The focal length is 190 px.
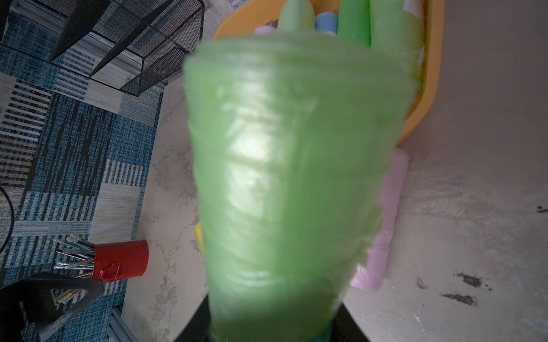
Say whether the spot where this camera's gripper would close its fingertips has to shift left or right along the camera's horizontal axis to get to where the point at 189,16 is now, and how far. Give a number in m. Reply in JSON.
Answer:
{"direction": "left", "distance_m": 0.188}

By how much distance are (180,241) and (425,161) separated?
0.49 meters

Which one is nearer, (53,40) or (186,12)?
(186,12)

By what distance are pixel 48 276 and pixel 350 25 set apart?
457 mm

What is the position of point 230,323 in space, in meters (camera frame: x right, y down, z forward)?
(-0.013, 0.046, 0.062)

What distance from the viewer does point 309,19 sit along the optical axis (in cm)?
23.9

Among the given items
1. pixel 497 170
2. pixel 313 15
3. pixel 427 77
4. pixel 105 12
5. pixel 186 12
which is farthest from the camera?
pixel 105 12

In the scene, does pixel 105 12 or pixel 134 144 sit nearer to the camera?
pixel 105 12

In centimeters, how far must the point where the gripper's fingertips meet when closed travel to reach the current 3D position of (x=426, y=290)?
19.1

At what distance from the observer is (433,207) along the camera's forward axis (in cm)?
19.7

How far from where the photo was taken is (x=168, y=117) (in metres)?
0.62

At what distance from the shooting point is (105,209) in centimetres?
60.7

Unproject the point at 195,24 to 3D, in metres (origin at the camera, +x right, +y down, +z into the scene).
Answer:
(-0.167, -0.299, 0.424)

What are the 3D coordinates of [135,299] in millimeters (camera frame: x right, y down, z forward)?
(-377, 339, 537)

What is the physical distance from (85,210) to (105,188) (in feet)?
0.24

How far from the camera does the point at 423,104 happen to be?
0.15m

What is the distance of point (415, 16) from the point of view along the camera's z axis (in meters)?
0.19

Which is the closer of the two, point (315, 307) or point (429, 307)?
point (315, 307)

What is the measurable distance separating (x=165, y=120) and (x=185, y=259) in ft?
1.39

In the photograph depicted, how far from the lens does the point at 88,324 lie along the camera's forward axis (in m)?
0.57

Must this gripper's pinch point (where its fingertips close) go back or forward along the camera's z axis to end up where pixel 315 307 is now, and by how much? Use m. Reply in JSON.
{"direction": "back", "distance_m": 0.033}

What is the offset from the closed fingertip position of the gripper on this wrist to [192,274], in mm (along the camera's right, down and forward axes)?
(-167, 157, 314)

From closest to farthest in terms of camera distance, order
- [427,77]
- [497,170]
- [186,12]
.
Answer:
[427,77] < [497,170] < [186,12]

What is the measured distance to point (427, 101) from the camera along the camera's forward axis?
15.4 cm

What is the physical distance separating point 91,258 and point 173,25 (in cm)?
56.2

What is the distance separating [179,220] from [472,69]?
556 millimetres

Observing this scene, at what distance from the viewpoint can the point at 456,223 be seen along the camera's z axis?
0.19m
